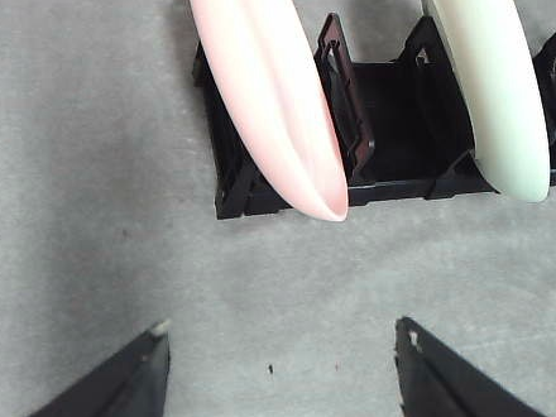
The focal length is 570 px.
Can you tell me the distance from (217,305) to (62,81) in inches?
7.36

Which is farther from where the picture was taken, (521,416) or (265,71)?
(265,71)

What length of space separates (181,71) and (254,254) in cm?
15.0

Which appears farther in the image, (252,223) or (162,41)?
(162,41)

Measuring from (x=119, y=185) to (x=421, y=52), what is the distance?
0.24 meters

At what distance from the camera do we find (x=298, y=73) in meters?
0.35

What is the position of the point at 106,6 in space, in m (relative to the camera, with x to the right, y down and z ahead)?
(-0.128, -0.151, 0.429)

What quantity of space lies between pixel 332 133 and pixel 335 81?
5.8 cm

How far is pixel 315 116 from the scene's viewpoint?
0.35m

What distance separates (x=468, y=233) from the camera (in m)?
0.43

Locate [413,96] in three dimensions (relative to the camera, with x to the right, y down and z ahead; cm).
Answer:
(10.6, -8.7, 44.5)

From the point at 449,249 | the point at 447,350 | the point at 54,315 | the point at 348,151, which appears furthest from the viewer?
the point at 449,249

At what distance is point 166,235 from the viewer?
0.37 m

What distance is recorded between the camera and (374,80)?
45.4 centimetres

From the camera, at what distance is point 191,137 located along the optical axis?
0.40 m

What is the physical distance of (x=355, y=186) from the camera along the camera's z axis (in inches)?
15.42

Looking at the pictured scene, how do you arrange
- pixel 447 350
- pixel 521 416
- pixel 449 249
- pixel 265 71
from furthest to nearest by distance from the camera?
pixel 449 249 → pixel 265 71 → pixel 447 350 → pixel 521 416

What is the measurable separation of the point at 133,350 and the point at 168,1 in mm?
393

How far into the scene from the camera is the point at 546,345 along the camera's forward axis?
0.41m

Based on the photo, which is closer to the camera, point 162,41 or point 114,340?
point 114,340

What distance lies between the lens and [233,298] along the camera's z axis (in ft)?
1.19

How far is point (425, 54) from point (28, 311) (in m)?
0.33

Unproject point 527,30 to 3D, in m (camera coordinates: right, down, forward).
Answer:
(0.238, -0.169, 0.545)
